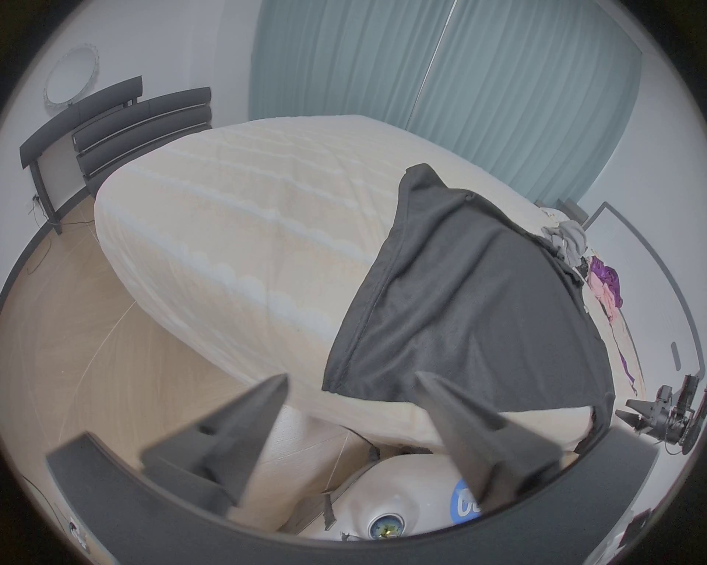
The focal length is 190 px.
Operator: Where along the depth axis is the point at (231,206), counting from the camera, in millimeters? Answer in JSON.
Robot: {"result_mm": 171}
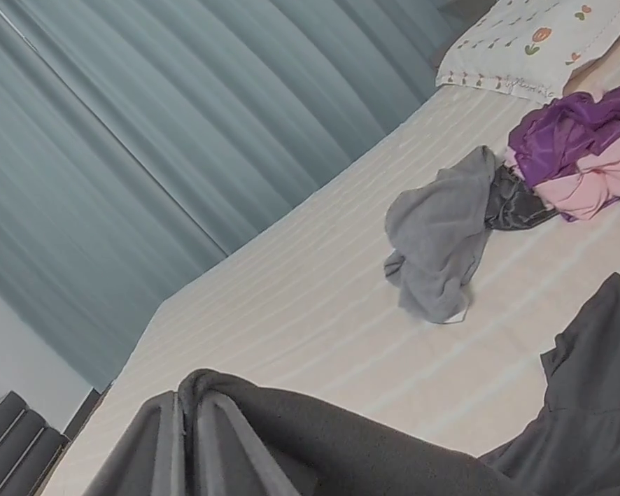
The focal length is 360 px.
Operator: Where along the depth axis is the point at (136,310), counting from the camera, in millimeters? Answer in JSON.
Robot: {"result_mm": 2020}
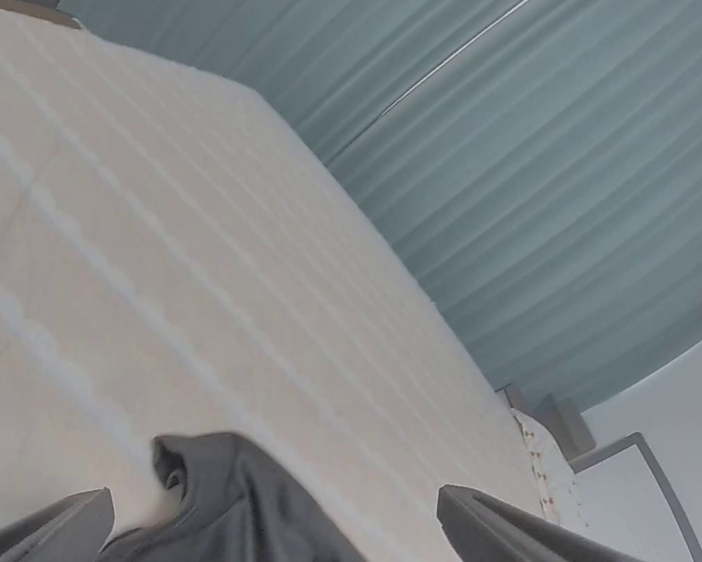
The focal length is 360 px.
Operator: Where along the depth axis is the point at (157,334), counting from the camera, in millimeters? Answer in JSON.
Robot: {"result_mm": 207}
